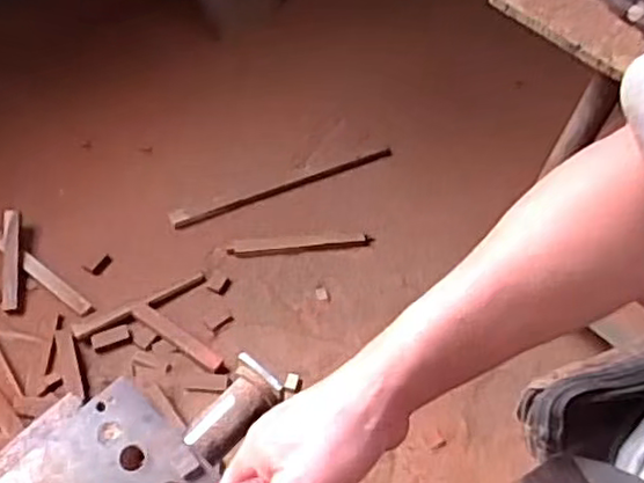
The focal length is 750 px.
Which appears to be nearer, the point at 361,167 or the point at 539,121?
the point at 361,167

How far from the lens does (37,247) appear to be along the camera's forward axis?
4.938ft

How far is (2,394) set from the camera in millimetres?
1308

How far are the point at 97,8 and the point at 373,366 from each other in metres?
1.758

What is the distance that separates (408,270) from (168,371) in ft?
1.708

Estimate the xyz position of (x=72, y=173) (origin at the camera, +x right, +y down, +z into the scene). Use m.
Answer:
(-0.545, -0.149, 1.627)

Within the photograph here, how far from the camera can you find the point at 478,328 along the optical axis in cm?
43.2

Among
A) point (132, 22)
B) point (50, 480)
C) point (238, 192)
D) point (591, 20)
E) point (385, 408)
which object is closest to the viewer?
point (385, 408)

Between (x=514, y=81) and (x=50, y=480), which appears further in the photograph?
(x=514, y=81)

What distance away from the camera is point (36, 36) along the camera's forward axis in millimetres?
1898

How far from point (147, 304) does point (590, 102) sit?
86.1cm

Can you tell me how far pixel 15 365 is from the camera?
1366mm

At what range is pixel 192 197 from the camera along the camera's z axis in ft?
5.487

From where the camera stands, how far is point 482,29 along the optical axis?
2.118m

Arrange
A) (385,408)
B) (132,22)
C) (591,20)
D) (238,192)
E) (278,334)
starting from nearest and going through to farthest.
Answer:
1. (385,408)
2. (591,20)
3. (278,334)
4. (238,192)
5. (132,22)

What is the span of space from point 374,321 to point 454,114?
2.653ft

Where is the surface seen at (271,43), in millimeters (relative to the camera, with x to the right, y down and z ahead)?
(-138, -539, 2050)

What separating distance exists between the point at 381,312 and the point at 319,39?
0.920 m

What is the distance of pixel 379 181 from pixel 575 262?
1299 mm

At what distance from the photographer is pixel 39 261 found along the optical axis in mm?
1480

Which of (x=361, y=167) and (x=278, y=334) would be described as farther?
(x=361, y=167)

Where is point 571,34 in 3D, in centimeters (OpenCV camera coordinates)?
(30.6, -25.5, 93.8)

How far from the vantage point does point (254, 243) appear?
154.3 centimetres
